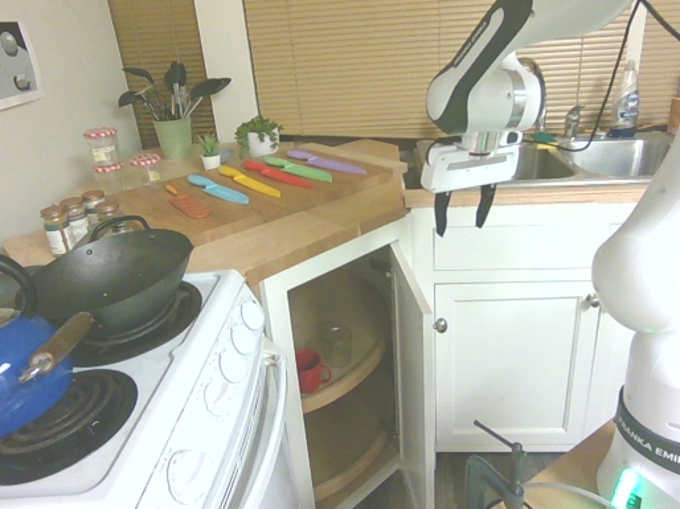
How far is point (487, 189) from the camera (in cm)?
99.4
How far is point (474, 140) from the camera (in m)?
0.90
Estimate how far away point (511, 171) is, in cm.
99.1
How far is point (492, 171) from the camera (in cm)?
97.0
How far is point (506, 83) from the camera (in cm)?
77.9
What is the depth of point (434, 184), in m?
0.92
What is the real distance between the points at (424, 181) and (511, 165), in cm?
18.4
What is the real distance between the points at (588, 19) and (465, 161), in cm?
36.0
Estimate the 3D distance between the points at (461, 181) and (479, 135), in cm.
9.4
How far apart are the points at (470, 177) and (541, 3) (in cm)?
38.4
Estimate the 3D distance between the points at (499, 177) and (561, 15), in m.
0.41
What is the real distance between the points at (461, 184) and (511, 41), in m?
0.34
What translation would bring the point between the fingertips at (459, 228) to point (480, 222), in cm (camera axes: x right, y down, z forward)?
4.3, -1.0, 0.4
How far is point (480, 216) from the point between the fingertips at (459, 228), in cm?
4.8
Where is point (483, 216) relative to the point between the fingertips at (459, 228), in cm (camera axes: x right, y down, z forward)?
4.7, -2.3, -0.1
